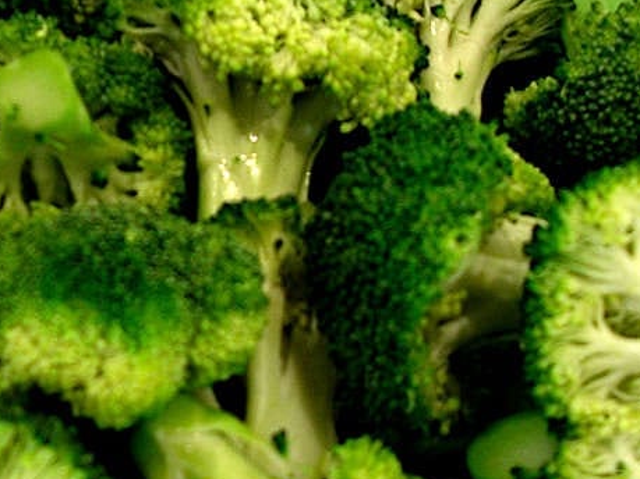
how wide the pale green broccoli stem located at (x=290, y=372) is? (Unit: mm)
My estimate is 13 mm.
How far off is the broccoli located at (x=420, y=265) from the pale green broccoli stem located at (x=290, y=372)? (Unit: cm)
Just about 3.0 cm.
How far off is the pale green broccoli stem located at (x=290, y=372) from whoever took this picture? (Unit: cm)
It's 30.6 cm away.
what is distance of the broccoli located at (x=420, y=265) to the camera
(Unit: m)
It's 0.291 m away.
